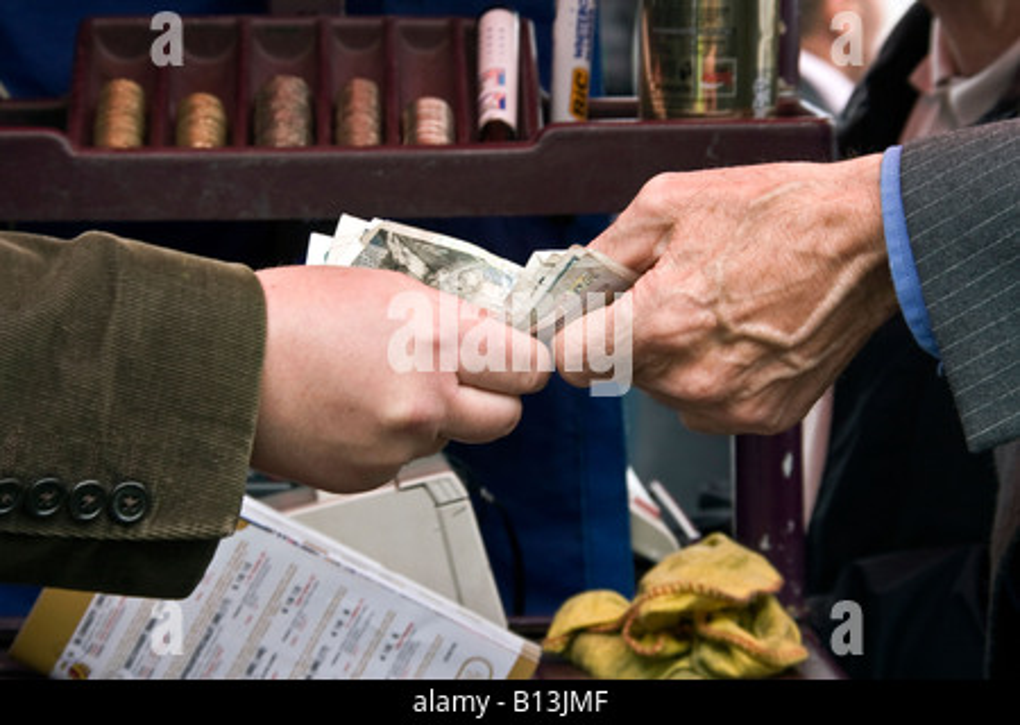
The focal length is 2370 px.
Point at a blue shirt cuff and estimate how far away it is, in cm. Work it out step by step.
Position in the image: (903, 254)
Edge pixels: (887, 150), (930, 354)
Apparent span = √((930 - 887)² + (354 - 150)²) = 208 px
Real span ≈ 8.0 cm
Distance from the camera = focal length × real span / apparent span = 2370 × 8.0 / 208 = 91.2 cm
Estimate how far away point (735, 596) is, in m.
1.105
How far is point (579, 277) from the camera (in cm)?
93.1
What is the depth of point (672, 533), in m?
1.347
